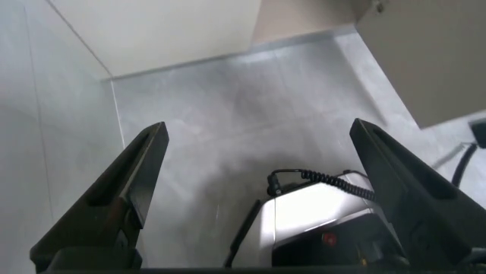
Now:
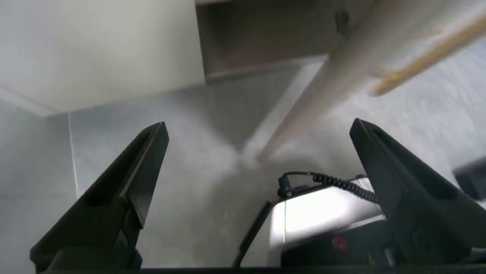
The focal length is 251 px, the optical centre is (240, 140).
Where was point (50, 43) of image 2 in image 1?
out of view
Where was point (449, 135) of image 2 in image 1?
hidden
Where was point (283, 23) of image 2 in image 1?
out of view
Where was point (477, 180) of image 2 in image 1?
[479, 135]
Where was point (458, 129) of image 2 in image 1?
hidden
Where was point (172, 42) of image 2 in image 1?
out of view
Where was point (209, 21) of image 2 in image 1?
out of view
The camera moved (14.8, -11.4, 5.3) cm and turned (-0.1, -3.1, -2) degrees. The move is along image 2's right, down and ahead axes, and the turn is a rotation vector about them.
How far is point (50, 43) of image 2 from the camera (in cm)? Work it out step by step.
In image 1: out of view, so can't triangulate
Depth by eye ≈ 35.5 cm
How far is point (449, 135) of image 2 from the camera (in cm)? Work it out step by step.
In image 1: hidden, so can't triangulate
Depth by eye ≈ 81.9 cm
